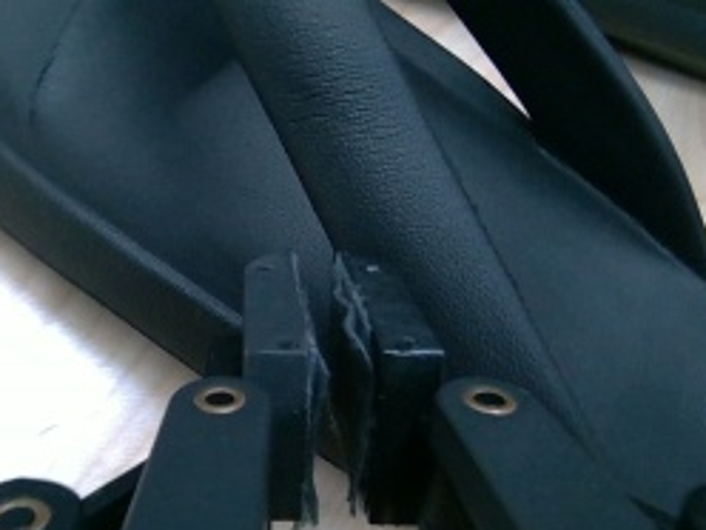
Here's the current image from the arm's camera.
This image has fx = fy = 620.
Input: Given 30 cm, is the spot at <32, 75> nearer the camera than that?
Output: Yes.
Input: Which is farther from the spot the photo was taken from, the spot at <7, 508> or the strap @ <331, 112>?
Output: strap @ <331, 112>
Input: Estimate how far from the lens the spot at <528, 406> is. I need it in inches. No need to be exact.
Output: 3
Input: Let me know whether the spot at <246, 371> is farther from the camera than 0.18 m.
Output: No.
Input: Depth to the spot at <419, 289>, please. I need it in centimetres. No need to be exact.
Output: 10
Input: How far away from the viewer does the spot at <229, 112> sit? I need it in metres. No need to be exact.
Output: 0.15
